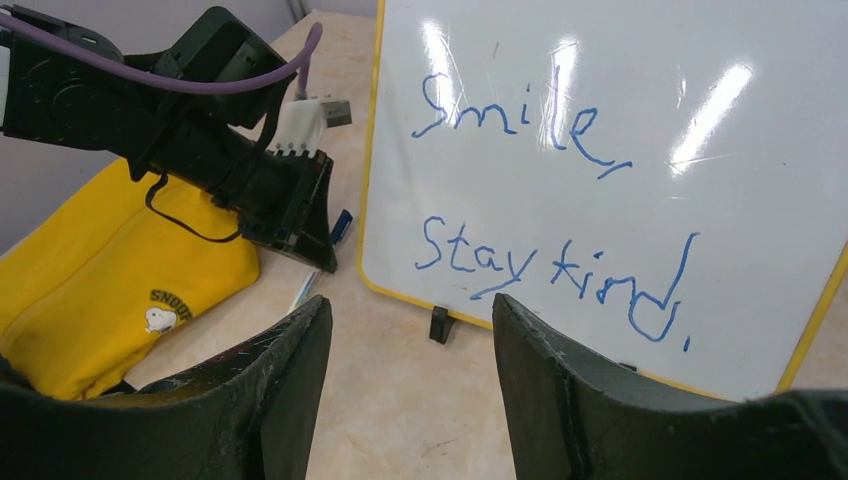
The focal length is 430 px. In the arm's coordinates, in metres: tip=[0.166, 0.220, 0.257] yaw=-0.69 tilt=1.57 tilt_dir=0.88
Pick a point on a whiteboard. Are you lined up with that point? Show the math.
Whiteboard: pixel (608, 169)
Going straight down, the gripper lands at: (464, 471)
Gap right in the image ≈ 0.124 m
Gap up in the image ≈ 0.158 m
Image right, in the arm's axes = (cos(yaw), sin(yaw)) = (cos(-0.69), sin(-0.69)) = (0.771, -0.637)
Image up, in the arm's axes = (-sin(yaw), cos(yaw)) = (0.637, 0.771)
Move = gap right × image right + gap up × image up = 0.124 × (0.771, -0.637) + 0.158 × (0.637, 0.771) = (0.196, 0.043) m
Target = tip + move = (0.166, 0.220) + (0.196, 0.043) = (0.362, 0.263) m
Distance to move = √(0.196² + 0.043²) = 0.201 m
Lined up (within 0.02 m)? 0.201 ≥ 0.02, so no
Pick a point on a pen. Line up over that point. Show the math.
Pen: pixel (345, 219)
Going straight down, the gripper lands at: (464, 471)
Gap right in the image ≈ -0.117 m
Gap up in the image ≈ 0.256 m
Image right, in the arm's axes = (cos(yaw), sin(yaw)) = (cos(-0.69), sin(-0.69)) = (0.771, -0.637)
Image up, in the arm's axes = (-sin(yaw), cos(yaw)) = (0.637, 0.771)
Move = gap right × image right + gap up × image up = -0.117 × (0.771, -0.637) + 0.256 × (0.637, 0.771) = (0.073, 0.272) m
Target = tip + move = (0.166, 0.220) + (0.073, 0.272) = (0.239, 0.492) m
Distance to move = √(0.073² + 0.272²) = 0.282 m
Lined up already (within 0.02 m)? 0.282 ≥ 0.02, so no
